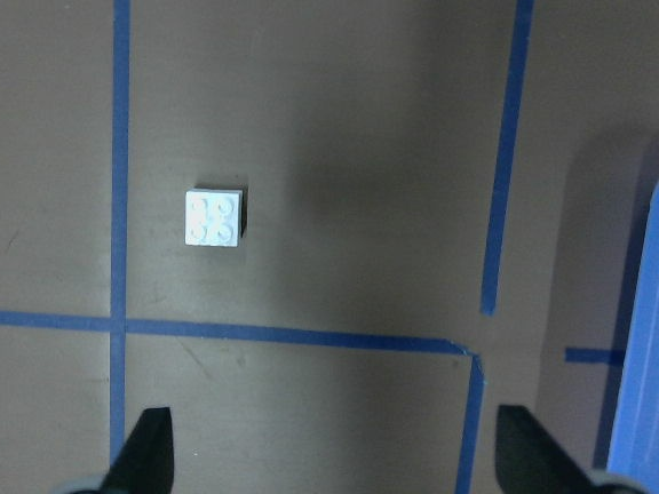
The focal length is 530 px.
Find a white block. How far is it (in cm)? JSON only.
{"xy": [213, 208], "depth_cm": 32.1}
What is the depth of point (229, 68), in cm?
32.6
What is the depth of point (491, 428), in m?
0.36
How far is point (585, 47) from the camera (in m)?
0.32
